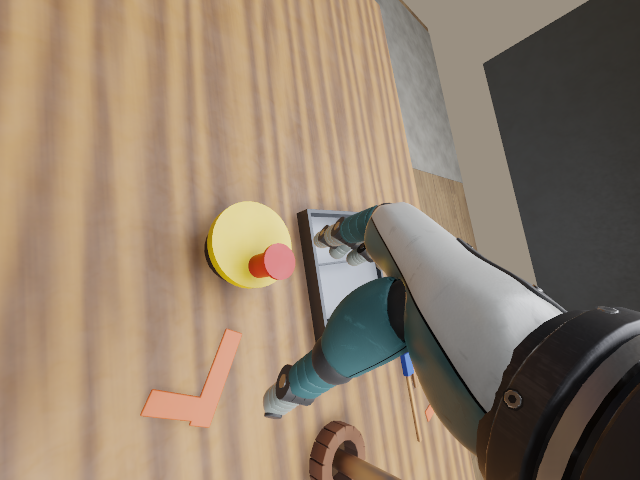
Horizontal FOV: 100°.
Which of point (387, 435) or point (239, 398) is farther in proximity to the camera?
point (387, 435)

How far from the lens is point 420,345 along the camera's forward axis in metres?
0.078

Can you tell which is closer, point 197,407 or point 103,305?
point 103,305

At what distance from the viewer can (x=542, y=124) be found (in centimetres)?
576.5

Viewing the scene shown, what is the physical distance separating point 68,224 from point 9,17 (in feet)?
0.841

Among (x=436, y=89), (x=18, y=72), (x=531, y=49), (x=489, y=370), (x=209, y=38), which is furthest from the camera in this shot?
(x=531, y=49)

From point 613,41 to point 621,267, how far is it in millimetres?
4169

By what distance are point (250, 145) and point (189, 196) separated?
16.4 cm

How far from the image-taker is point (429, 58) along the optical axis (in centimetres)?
393.5

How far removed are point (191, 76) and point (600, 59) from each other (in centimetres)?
786.8

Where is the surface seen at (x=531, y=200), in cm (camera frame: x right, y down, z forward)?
(463.8, -86.6, 594.2)

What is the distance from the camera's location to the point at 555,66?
5.584 m

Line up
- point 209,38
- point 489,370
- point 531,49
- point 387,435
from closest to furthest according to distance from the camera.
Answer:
point 489,370 < point 209,38 < point 387,435 < point 531,49

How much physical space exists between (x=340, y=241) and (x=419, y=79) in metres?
4.120

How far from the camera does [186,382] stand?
373 mm

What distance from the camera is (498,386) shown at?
2.38 inches

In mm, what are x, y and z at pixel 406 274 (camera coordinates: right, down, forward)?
(31, 12, 96)

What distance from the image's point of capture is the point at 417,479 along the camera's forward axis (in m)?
0.663

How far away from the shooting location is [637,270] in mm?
4870

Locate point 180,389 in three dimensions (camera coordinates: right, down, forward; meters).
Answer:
(-0.189, 0.203, 0.367)

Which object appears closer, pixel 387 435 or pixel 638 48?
pixel 387 435

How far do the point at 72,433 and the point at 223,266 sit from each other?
0.233m

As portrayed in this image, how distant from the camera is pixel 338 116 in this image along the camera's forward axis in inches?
28.73
